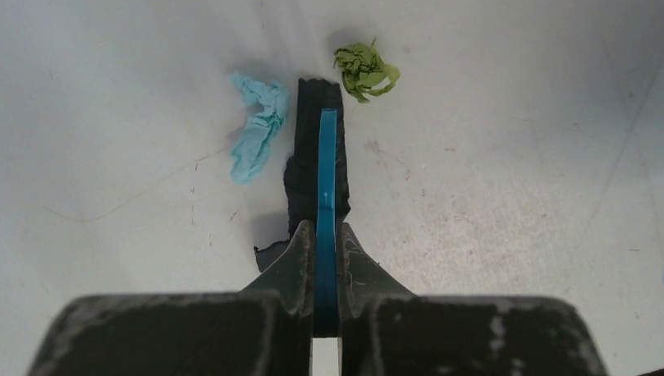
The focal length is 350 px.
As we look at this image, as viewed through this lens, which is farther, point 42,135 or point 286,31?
point 42,135

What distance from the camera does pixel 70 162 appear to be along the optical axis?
0.282 m

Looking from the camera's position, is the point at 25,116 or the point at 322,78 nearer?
the point at 322,78

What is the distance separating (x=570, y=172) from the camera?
256mm

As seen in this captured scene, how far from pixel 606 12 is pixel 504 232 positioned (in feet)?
0.535

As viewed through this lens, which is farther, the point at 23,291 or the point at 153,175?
the point at 23,291

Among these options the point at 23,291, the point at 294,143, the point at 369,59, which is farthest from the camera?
the point at 23,291

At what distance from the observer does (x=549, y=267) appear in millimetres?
276

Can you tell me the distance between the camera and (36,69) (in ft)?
0.869

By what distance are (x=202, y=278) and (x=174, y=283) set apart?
0.086ft

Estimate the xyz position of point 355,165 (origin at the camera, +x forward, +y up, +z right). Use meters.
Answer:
(0.266, 0.017, 0.018)

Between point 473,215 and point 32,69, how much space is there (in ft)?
1.158

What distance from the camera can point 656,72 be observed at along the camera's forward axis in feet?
0.773

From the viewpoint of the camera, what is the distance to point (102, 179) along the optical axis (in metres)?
0.284

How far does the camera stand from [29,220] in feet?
0.978

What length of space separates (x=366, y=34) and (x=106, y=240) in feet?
0.879

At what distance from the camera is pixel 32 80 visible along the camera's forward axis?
0.267 meters

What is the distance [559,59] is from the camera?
0.238 meters

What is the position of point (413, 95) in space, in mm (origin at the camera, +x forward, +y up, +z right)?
(251, 66, 58)

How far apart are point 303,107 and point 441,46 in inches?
4.13

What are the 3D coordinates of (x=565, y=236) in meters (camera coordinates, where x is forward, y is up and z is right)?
(0.269, -0.037, 0.180)

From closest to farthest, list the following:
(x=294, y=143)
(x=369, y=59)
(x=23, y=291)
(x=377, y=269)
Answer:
(x=377, y=269) → (x=369, y=59) → (x=294, y=143) → (x=23, y=291)

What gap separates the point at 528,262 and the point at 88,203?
361 millimetres
